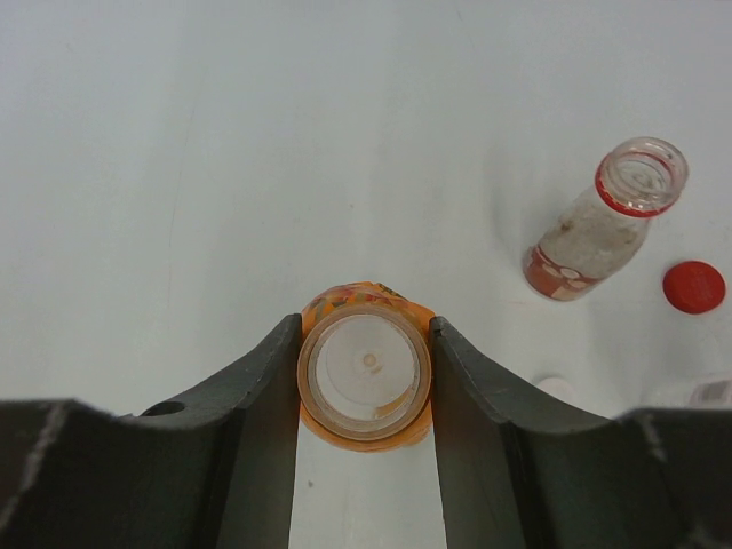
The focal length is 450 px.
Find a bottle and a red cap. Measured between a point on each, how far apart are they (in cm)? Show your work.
Bottle: at (598, 235), depth ≈ 25.1 cm
Red cap: at (694, 288), depth ≈ 33.5 cm
Gap across the image ≈ 12.1 cm
Depth gap = 33.5 - 25.1 = 8.4 cm
Total distance = √(gap across the image² + depth gap²) = √(12.1² + 8.4²) = 14.7 cm
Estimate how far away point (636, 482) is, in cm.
3.8
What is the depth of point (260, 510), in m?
0.09
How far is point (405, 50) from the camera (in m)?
0.43
